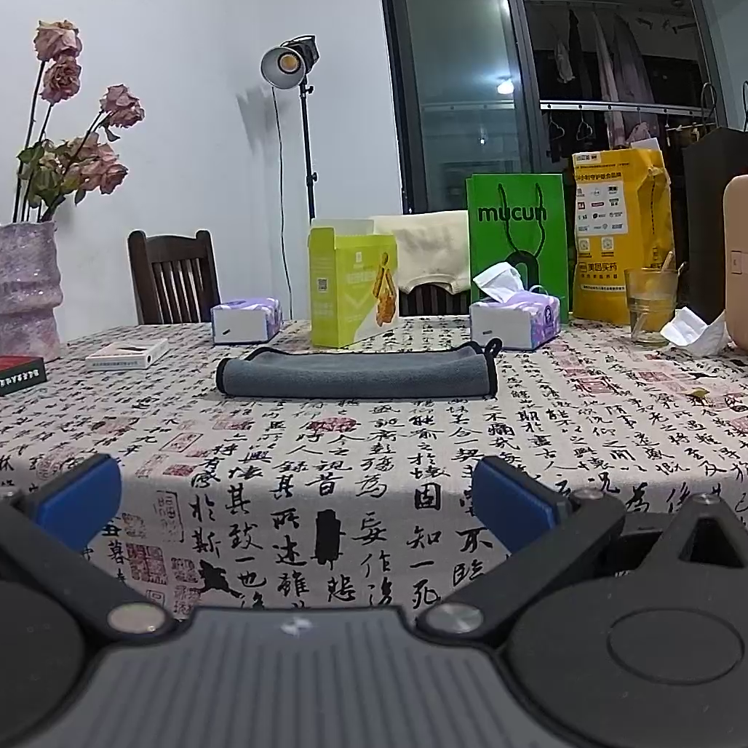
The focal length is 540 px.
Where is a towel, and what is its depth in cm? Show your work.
Pixel: (432, 242)
Opposite edges: (419, 214), (424, 284)
Size in the image = sqrt((424 - 419)^2 + (284 - 214)^2) = 70 px
Actual size ≈ 23.7 cm
Depth = focal length * actual size / size in the image = 540 * 23.7 / 70 = 182.8 cm
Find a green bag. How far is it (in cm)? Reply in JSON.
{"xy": [516, 215], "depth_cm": 88.3}
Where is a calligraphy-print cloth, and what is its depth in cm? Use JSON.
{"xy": [250, 501], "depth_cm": 36.3}
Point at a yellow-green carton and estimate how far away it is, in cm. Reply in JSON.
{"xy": [351, 262], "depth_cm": 83.3}
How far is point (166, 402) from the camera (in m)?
0.584
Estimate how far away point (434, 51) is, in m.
2.277
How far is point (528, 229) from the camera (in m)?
0.879
